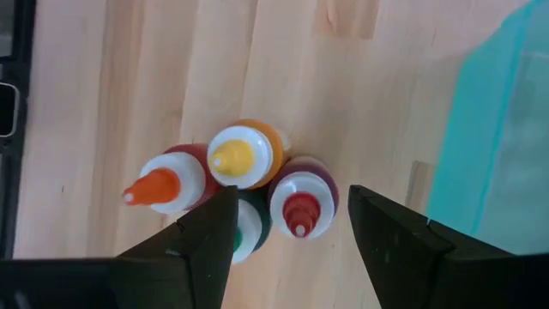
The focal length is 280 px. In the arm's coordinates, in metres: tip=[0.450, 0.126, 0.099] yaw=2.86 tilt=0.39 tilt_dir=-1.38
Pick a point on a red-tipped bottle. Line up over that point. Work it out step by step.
Red-tipped bottle: at (302, 199)
Where the gripper would land: (300, 199)
Offset right in the image ≈ 0.000 m
Offset up in the image ≈ -0.001 m
Image right, in the arm's axes = (cos(yaw), sin(yaw)) = (cos(2.86), sin(2.86)) = (-0.961, 0.278)
Image up, in the arm's axes = (-sin(yaw), cos(yaw)) = (-0.278, -0.961)
Move = offset right × image right + offset up × image up = 0.000 × (-0.961, 0.278) + (-0.001) × (-0.278, -0.961) = (0.000, 0.001) m
Goal = tip + move = (0.450, 0.126) + (0.000, 0.001) = (0.450, 0.127) m
Length of the move = √(0.000² + 0.001²) = 0.001 m
Lined up already (within 0.02 m)? 0.001 < 0.02, so yes
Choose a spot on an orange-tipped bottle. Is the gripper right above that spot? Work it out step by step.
Orange-tipped bottle: at (163, 185)
Where the gripper would land: (300, 199)
Offset right in the image ≈ -0.056 m
Offset up in the image ≈ 0.004 m
Image right, in the arm's axes = (cos(yaw), sin(yaw)) = (cos(2.86), sin(2.86)) = (-0.961, 0.278)
Image up, in the arm's axes = (-sin(yaw), cos(yaw)) = (-0.278, -0.961)
Move = offset right × image right + offset up × image up = -0.056 × (-0.961, 0.278) + 0.004 × (-0.278, -0.961) = (0.053, -0.019) m
Goal = tip + move = (0.450, 0.126) + (0.053, -0.019) = (0.503, 0.107) m
Length of the move = √(0.053² + (-0.019)²) = 0.056 m
Lined up (within 0.02 m)? 0.056 ≥ 0.02, so no
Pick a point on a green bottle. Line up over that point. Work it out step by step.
Green bottle: at (247, 227)
Where the gripper would land: (300, 199)
Offset right in the image ≈ -0.023 m
Offset up in the image ≈ -0.014 m
Image right, in the arm's axes = (cos(yaw), sin(yaw)) = (cos(2.86), sin(2.86)) = (-0.961, 0.278)
Image up, in the arm's axes = (-sin(yaw), cos(yaw)) = (-0.278, -0.961)
Move = offset right × image right + offset up × image up = -0.023 × (-0.961, 0.278) + (-0.014) × (-0.278, -0.961) = (0.026, 0.007) m
Goal = tip + move = (0.450, 0.126) + (0.026, 0.007) = (0.476, 0.133) m
Length of the move = √(0.026² + 0.007²) = 0.027 m
Lined up already (within 0.02 m)? 0.027 ≥ 0.02, so no
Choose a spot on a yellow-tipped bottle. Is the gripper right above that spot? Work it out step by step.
Yellow-tipped bottle: at (241, 154)
Where the gripper would land: (300, 199)
Offset right in the image ≈ -0.024 m
Offset up in the image ≈ 0.017 m
Image right, in the arm's axes = (cos(yaw), sin(yaw)) = (cos(2.86), sin(2.86)) = (-0.961, 0.278)
Image up, in the arm's axes = (-sin(yaw), cos(yaw)) = (-0.278, -0.961)
Move = offset right × image right + offset up × image up = -0.024 × (-0.961, 0.278) + 0.017 × (-0.278, -0.961) = (0.018, -0.023) m
Goal = tip + move = (0.450, 0.126) + (0.018, -0.023) = (0.468, 0.103) m
Length of the move = √(0.018² + (-0.023)²) = 0.029 m
Lined up (within 0.02 m)? 0.029 ≥ 0.02, so no
